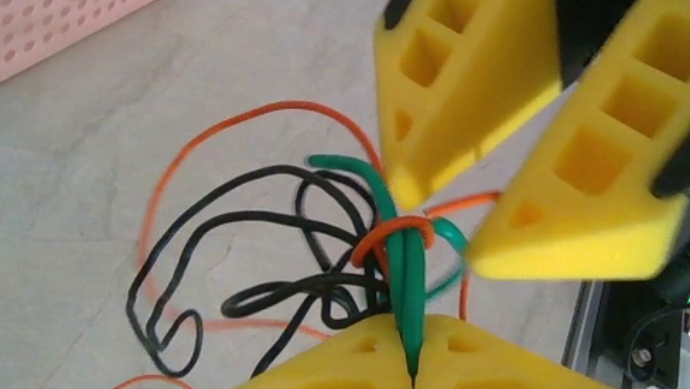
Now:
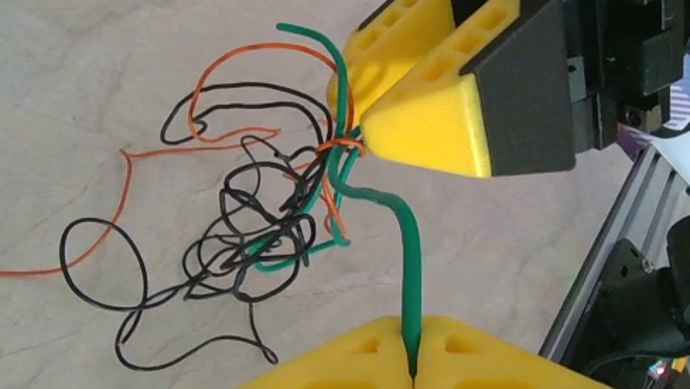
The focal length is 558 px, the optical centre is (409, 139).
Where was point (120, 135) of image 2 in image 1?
[128, 235]
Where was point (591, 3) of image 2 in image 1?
moved
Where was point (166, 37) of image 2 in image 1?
[146, 131]
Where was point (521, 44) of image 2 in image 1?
moved
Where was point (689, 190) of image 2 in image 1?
hidden
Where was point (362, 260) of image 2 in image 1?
hidden
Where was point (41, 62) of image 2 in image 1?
[39, 191]
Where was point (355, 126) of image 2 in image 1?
moved
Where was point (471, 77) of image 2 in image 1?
moved
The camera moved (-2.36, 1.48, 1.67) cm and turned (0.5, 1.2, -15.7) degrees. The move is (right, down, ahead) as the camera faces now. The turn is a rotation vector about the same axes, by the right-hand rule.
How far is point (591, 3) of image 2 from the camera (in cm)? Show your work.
In image 1: it moved, so can't triangulate
Depth ≈ 16.9 cm
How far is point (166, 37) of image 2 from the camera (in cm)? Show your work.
In image 1: (146, 131)
Lens distortion: small
Without the rotation = (146, 131) rotated by (-0.5, -1.2, 15.7) degrees = (143, 63)
Parallax in y = 63 - 37 = 26 px
Pixels from centre = 63 - 139 = -76 px
Depth = (focal length · move down - pixels from centre · move ahead) / parallax = (558 · 1.48 - (-76) · 1.67) / 26 = (825.84 - (-126.92)) / 26 = 952.76 / 26 = 36.6 cm
